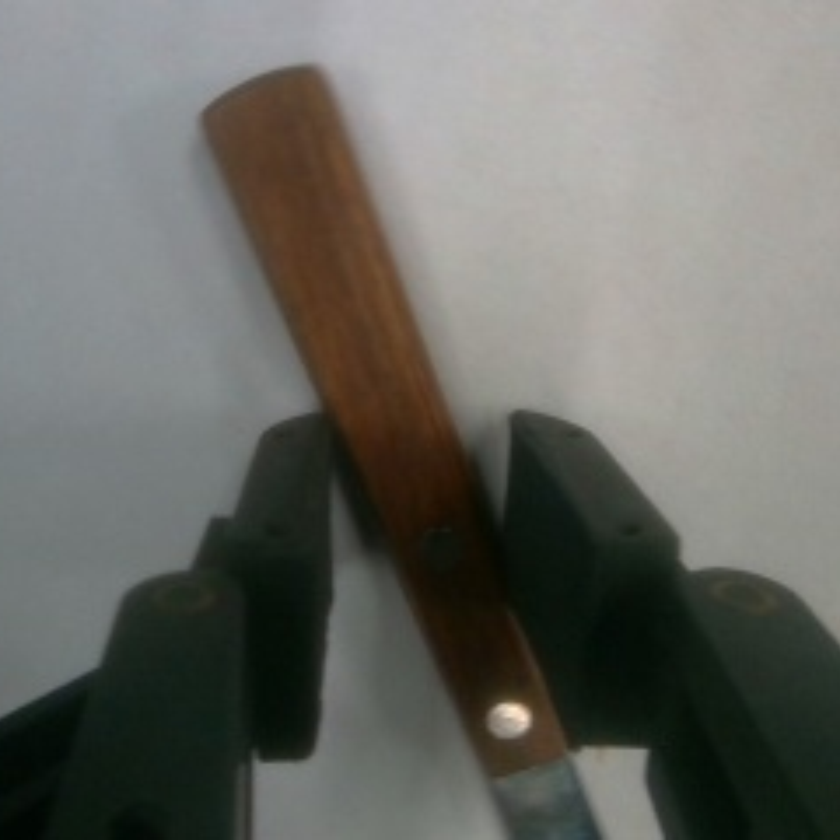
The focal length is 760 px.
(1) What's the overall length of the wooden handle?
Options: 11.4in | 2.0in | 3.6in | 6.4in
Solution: 3.6in
